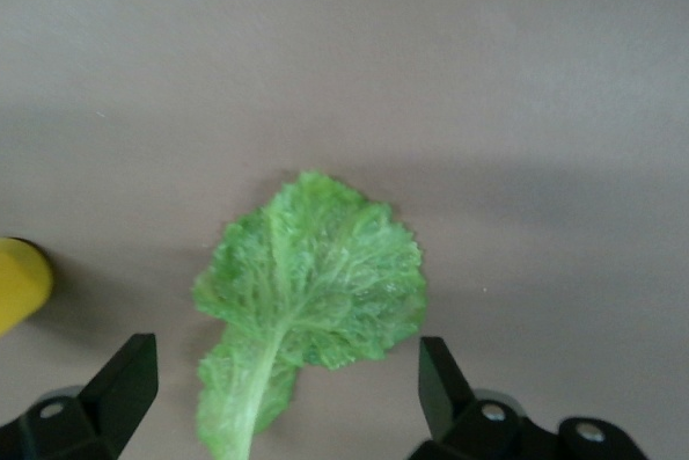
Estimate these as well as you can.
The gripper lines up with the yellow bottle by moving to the left.
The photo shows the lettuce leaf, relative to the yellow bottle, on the right.
